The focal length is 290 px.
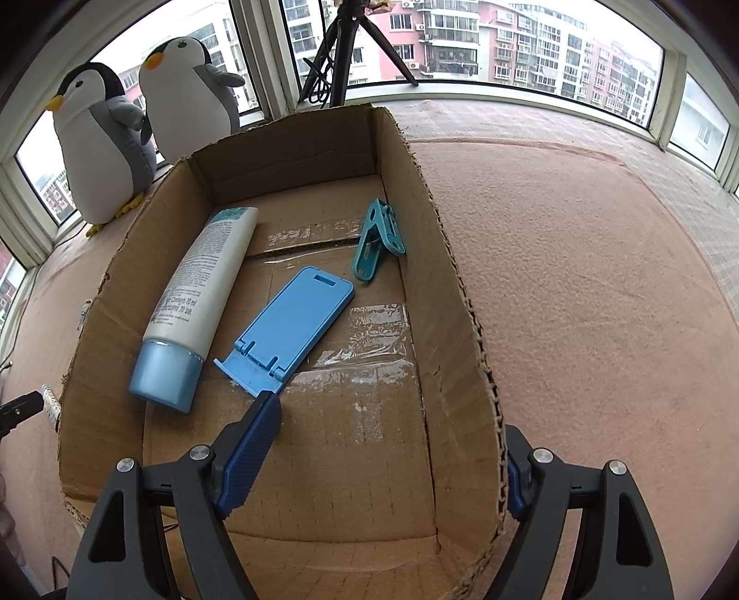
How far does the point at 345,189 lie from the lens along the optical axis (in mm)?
200

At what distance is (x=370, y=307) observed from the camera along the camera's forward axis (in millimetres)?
146

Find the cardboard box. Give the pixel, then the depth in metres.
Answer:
(467, 333), 0.074 metres

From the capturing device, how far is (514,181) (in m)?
0.202

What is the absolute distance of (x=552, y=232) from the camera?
0.168 meters

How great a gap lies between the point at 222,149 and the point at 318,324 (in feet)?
0.559

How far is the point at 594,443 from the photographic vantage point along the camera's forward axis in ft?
0.324

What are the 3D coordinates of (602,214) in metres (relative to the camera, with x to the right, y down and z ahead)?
(0.204, -0.092, 0.176)

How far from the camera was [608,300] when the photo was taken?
136 millimetres

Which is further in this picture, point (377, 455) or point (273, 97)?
point (273, 97)

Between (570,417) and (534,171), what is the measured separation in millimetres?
221

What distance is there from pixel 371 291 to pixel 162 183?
0.171 metres

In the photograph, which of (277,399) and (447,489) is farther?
(277,399)

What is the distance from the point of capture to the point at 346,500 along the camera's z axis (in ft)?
0.331

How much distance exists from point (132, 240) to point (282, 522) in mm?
176

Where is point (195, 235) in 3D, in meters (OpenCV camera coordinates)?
(-0.138, -0.068, 0.191)

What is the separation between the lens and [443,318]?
0.302 feet

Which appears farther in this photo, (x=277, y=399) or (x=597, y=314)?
(x=597, y=314)
